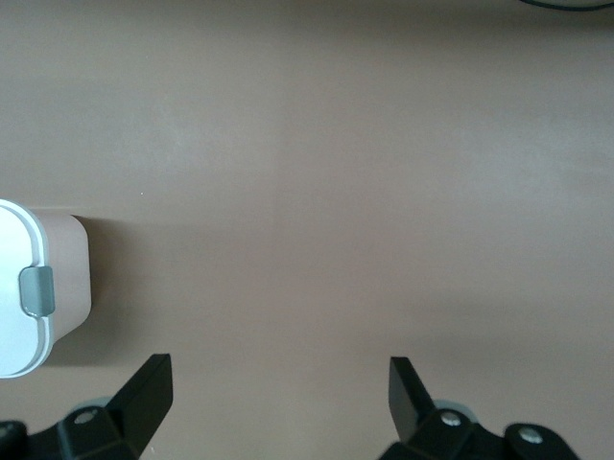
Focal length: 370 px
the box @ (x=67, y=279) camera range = 0.53m
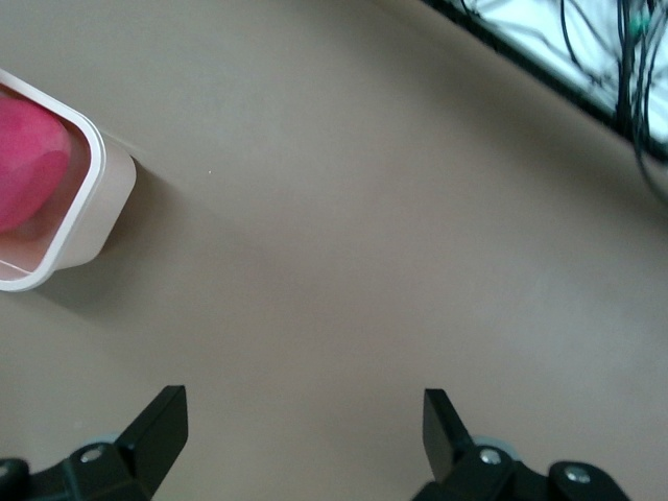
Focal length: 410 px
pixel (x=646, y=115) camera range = 0.57m
